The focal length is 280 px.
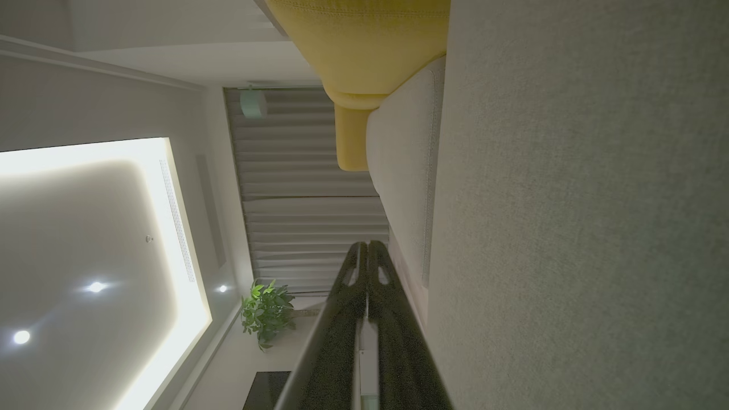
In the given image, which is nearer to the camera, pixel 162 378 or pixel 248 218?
pixel 162 378

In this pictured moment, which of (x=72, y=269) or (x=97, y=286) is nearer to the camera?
(x=72, y=269)

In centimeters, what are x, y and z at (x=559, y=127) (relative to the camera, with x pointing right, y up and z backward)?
(11.2, 5.8, -15.9)

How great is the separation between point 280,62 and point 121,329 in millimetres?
2497

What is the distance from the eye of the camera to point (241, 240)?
4101 mm

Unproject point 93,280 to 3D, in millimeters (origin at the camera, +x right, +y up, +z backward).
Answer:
(-2002, -390, -2000)

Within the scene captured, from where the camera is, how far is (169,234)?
2.845 m

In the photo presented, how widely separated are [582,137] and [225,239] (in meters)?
4.413

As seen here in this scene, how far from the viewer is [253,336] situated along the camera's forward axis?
3.638m

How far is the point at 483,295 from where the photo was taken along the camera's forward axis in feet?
0.824

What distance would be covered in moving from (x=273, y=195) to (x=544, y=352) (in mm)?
4053

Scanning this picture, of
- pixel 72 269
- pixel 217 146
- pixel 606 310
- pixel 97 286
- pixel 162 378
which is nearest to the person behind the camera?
pixel 606 310

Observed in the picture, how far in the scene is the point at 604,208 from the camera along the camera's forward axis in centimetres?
13.3

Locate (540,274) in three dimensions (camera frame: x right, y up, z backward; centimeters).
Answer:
(11.3, -3.0, -17.9)

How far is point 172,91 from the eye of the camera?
9.522 ft

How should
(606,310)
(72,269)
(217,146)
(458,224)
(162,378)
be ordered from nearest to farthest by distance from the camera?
(606,310) < (458,224) < (72,269) < (162,378) < (217,146)

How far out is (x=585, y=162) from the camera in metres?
0.143

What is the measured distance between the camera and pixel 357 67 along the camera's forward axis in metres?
0.811

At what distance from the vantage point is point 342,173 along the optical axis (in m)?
3.853

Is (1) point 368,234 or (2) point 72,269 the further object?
(1) point 368,234

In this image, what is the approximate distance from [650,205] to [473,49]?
23.0 cm

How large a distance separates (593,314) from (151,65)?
2.946 metres

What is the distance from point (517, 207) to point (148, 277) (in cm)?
321.6
